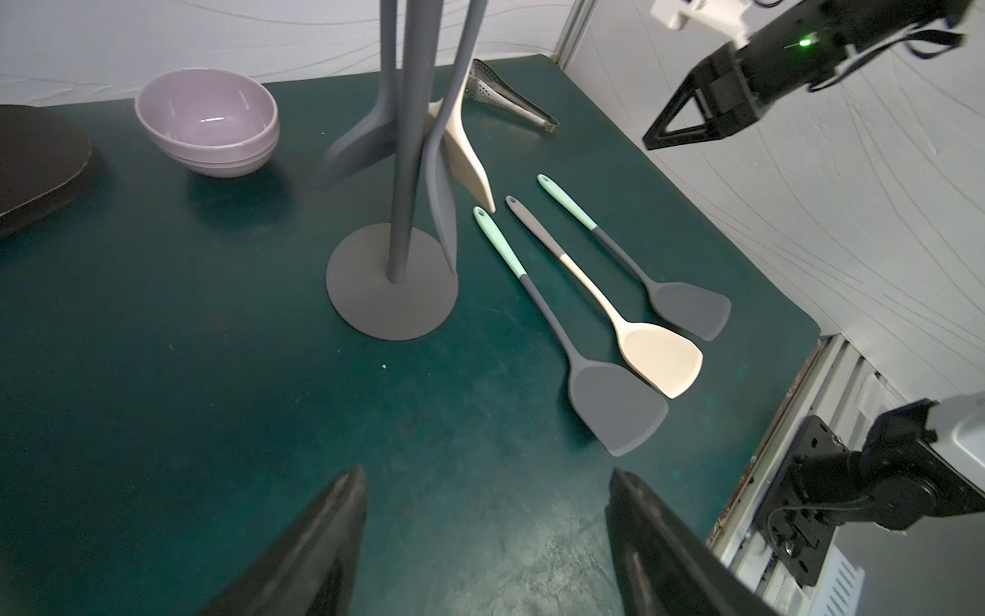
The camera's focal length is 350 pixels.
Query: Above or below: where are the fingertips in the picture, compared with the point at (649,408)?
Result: In the picture, the fingertips are below the point at (649,408).
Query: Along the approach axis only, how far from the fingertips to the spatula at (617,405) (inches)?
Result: Around 8.2 inches forward.
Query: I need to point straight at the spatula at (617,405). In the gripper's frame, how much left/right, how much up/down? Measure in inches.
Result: It's 5.3 inches right and 6.5 inches down in the gripper's frame.
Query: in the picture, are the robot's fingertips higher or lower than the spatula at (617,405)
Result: In the picture, the robot's fingertips appear lower than the spatula at (617,405).
